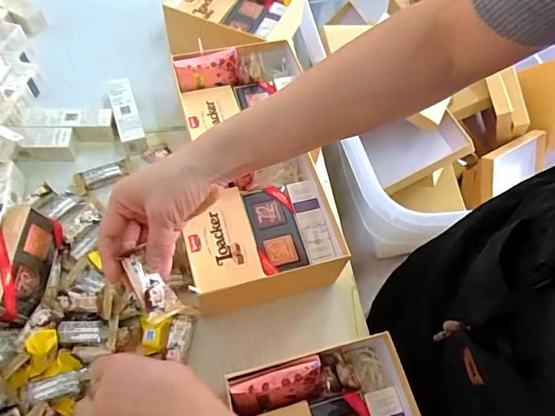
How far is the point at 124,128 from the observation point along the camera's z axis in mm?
592

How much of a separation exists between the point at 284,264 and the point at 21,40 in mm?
529

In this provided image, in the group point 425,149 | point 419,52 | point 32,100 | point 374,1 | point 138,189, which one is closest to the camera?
point 419,52

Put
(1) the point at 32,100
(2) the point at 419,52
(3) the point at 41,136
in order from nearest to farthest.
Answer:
(2) the point at 419,52 < (3) the point at 41,136 < (1) the point at 32,100

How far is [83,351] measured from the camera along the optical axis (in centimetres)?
46.4

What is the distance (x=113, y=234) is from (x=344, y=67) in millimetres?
232

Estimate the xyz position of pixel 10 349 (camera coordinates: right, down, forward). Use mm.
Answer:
(-266, 141, 442)

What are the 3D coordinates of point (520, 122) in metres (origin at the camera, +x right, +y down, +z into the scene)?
(0.435, -0.153, 0.794)

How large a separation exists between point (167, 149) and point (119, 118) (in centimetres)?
7.4

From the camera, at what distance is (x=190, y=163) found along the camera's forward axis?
0.355 metres

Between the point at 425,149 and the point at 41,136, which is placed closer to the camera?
the point at 41,136

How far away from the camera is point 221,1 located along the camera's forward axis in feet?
2.290

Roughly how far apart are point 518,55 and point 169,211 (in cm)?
28.5

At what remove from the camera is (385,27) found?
1.094 ft

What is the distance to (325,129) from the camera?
0.360 meters

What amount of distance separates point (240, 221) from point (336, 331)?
0.173 metres

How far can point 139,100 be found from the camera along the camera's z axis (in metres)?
0.678

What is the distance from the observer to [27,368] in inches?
17.51

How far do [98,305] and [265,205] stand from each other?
0.697 feet

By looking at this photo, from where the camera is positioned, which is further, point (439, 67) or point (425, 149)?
point (425, 149)

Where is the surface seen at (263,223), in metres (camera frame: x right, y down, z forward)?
(-0.017, 0.019, 0.518)

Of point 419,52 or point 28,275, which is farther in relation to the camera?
point 28,275

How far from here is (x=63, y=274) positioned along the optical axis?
1.713 feet
